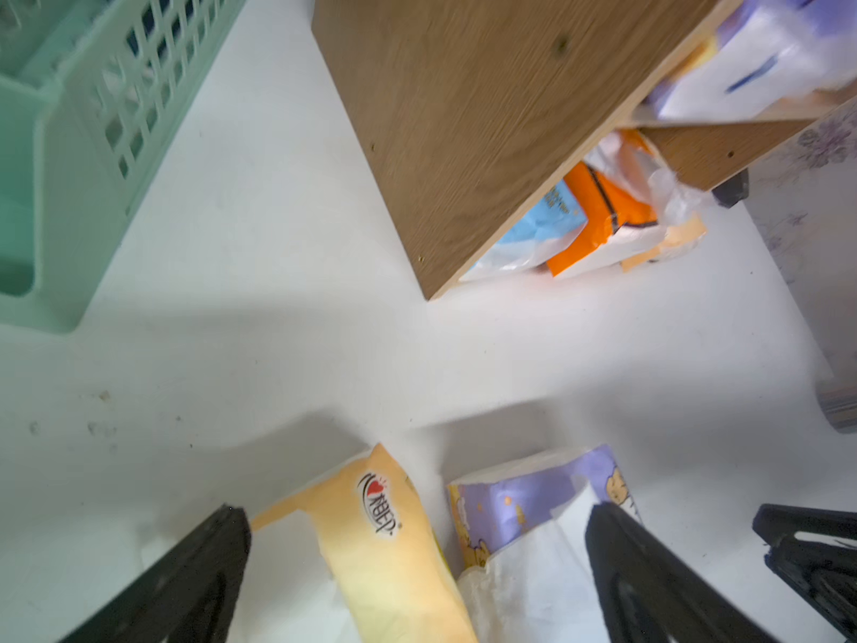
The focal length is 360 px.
The lateral shift required before the jaws line up with the yellow pack at x=390, y=555 is 14 mm to the left.
In the eye-in-hand camera, the up/down gap between the gripper's aim and the yellow pack at x=390, y=555 is 76 mm down.
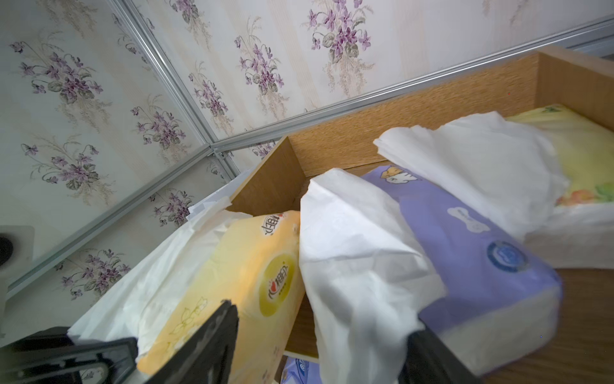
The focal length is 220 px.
The lateral shift required before the jaws line up with the purple pack at x=465, y=239 is 78 mm to the right.
In the eye-in-hand camera, the up/down gap between the gripper's aim and the purple pack at x=465, y=239 is 19 mm up.
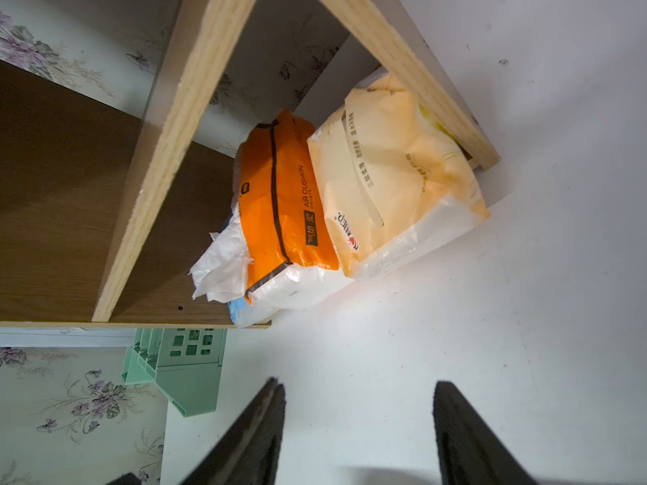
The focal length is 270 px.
The lateral shift required before the jaws line up with the pale-yellow plastic-wrapped tissue pack at x=395, y=176 is 23 mm to the right.
In the eye-in-hand camera, the up/down gap between the gripper's aim and the orange plastic-wrapped tissue pack at x=286, y=202 is 24 mm up.
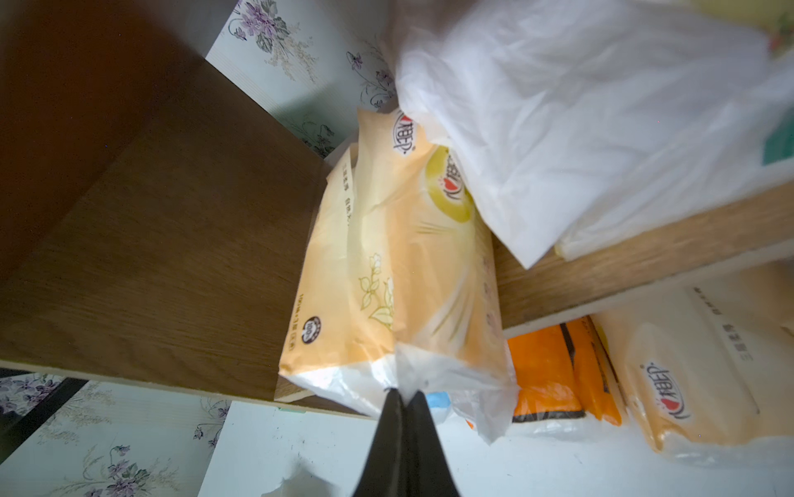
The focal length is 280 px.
The lateral shift required before the jaws line up with the white-topped pack at x=601, y=129 is 51 mm to the right.
In the eye-in-hand camera, the up/down gap between the gripper's aim and the yellow tissue pack at x=400, y=275 is 37 mm up.
